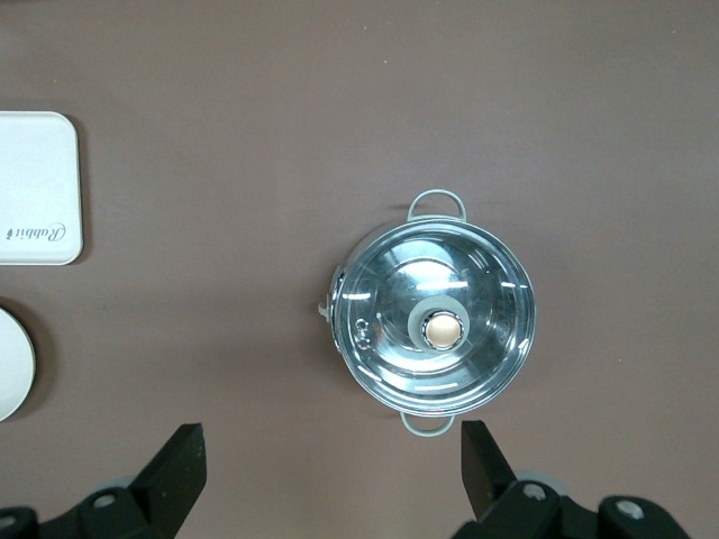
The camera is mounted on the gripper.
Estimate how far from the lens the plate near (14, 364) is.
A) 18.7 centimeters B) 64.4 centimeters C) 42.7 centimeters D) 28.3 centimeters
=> B) 64.4 centimeters
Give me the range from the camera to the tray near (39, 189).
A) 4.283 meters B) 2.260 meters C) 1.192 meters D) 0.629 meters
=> D) 0.629 meters
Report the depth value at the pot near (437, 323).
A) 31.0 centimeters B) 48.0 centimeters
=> B) 48.0 centimeters
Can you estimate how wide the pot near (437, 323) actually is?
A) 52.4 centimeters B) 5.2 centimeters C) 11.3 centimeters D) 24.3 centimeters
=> D) 24.3 centimeters
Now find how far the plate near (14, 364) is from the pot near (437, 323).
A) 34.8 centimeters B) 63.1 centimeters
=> B) 63.1 centimeters
